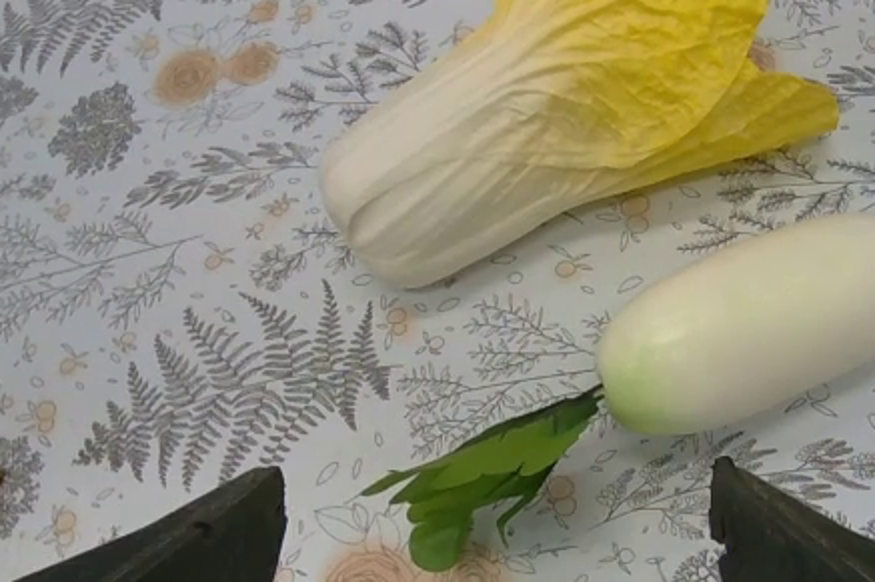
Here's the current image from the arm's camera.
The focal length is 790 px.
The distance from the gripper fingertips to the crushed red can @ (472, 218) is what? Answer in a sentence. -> I can't find the crushed red can in this picture.
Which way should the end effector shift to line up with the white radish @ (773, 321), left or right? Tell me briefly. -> Going by the photo, right.
